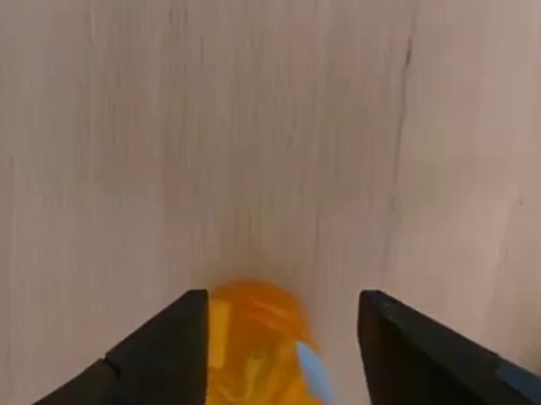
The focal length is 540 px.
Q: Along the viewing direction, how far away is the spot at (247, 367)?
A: 0.117 m.
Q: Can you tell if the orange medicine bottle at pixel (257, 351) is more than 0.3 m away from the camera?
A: No.
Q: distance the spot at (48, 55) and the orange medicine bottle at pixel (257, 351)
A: 0.084 m.
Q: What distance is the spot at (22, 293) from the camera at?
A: 0.146 m.
